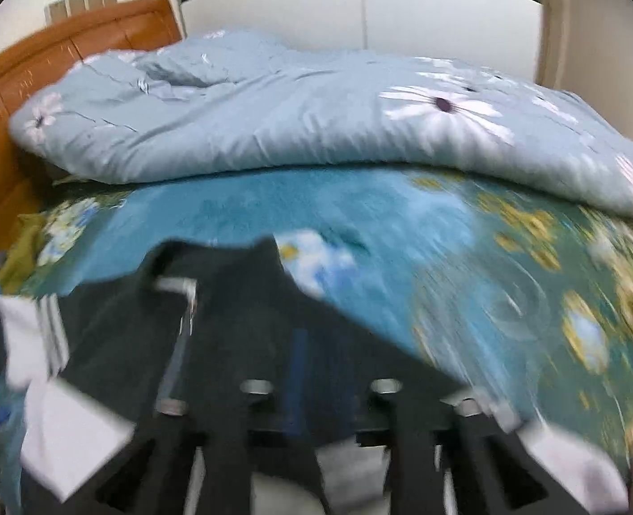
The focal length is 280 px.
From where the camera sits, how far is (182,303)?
234 mm

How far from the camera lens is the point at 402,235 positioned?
274mm

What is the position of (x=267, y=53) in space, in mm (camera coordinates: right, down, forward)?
(-199, -825, 874)

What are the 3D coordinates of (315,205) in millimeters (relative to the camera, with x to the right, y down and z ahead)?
(-1, -61, 322)

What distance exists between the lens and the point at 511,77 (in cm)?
66.7

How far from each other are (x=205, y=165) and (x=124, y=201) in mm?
185

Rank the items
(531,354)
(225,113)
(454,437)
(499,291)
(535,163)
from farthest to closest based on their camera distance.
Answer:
(225,113), (535,163), (499,291), (531,354), (454,437)

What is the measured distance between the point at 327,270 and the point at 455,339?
0.13 m

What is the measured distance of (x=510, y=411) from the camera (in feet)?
0.47

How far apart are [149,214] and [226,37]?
37.51 inches

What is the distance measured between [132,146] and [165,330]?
1.324 ft

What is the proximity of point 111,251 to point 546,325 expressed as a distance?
54.4 centimetres

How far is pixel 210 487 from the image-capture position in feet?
0.13

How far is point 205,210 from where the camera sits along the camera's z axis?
35.0 cm

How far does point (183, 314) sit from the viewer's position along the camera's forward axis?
0.750 feet

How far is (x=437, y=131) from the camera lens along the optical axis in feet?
1.01

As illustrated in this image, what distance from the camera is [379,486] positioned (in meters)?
0.13

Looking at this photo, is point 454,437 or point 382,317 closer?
point 454,437

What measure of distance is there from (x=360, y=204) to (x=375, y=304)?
133mm

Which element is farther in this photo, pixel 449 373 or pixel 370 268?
pixel 370 268

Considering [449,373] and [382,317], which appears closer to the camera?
[449,373]

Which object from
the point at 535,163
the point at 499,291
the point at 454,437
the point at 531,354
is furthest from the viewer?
the point at 535,163

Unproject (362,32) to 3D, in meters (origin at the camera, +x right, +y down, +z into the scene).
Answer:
(0.237, -1.173, 1.060)
